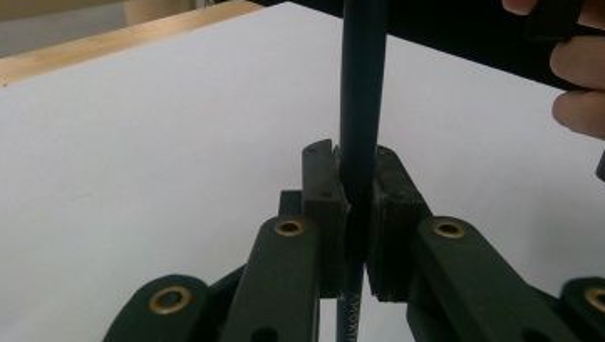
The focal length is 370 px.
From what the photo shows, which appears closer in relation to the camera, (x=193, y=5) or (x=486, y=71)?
(x=486, y=71)

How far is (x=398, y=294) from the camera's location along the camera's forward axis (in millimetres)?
83

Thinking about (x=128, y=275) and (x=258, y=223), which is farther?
(x=258, y=223)

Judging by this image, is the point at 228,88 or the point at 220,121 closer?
the point at 220,121

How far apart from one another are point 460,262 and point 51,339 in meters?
0.181

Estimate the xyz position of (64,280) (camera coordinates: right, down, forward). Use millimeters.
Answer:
(-119, 55, 184)

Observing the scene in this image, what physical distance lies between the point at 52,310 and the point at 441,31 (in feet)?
2.861

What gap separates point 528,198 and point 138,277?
26.9 centimetres

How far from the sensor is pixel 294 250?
0.221ft

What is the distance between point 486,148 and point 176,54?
0.323m

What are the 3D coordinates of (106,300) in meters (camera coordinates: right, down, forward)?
(-0.096, 0.063, 0.179)

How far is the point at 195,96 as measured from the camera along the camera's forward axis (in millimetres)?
331

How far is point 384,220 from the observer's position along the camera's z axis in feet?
0.260

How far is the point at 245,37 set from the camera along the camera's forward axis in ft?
1.451

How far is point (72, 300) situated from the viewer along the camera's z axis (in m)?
0.177

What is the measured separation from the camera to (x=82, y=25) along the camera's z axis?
205.9 cm

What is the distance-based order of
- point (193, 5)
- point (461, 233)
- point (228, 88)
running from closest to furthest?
point (461, 233) → point (228, 88) → point (193, 5)

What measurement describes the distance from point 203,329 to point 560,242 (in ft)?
0.859

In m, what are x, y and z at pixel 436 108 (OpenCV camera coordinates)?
(0.134, -0.063, 0.358)

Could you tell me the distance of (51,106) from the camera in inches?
11.65

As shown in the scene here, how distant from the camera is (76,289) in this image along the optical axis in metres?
0.182

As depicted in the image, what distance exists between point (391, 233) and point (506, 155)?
27.8 centimetres

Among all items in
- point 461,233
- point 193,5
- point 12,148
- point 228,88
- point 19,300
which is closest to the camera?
point 461,233
